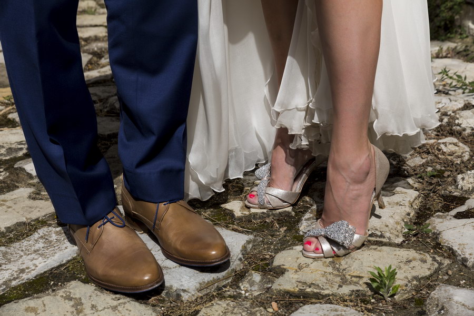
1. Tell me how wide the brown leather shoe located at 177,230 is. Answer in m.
about 0.09 meters
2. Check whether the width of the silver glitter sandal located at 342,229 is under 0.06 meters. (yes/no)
no
